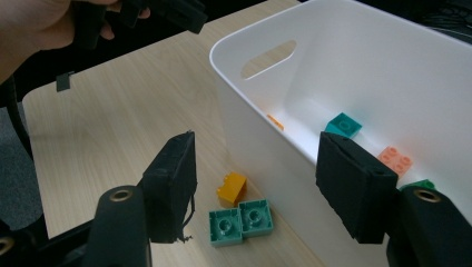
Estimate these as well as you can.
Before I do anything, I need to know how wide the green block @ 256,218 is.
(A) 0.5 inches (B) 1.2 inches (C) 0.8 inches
(B)
